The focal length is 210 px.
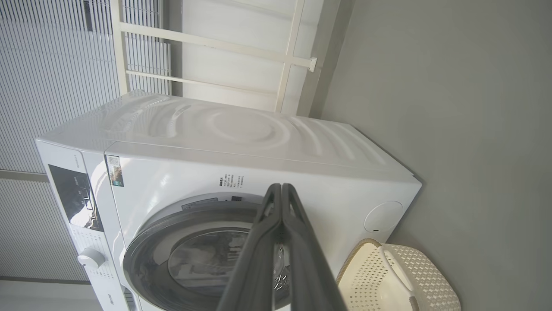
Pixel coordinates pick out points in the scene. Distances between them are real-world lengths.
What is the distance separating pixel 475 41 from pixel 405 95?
199mm

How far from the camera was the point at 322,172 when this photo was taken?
1.560 ft

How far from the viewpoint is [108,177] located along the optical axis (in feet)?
1.36

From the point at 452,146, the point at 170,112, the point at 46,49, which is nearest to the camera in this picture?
the point at 452,146

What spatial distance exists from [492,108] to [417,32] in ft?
1.13

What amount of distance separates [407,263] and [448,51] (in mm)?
512

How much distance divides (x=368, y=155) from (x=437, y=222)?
23.6cm

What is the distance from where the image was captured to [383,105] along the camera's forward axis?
712mm

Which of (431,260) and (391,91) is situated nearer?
(431,260)

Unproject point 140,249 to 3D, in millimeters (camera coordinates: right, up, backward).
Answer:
(-275, -159, -433)

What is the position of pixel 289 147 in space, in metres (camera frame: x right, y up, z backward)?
(0.039, 0.069, -0.567)

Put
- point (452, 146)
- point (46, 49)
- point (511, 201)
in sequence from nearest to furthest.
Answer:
1. point (511, 201)
2. point (452, 146)
3. point (46, 49)

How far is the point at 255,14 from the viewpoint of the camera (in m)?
1.09

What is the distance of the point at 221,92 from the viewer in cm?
124.7

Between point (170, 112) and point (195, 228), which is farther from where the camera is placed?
point (170, 112)

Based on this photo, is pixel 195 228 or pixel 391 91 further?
pixel 391 91

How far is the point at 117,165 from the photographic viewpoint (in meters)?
0.41

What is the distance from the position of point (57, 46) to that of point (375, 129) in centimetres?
159.9

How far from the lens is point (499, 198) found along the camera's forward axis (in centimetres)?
36.8

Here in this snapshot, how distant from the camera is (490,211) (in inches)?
14.91

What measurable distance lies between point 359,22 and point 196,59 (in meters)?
0.84

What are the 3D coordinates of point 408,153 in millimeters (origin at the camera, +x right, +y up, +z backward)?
(375, 54, -588)

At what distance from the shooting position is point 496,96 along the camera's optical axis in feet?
1.27
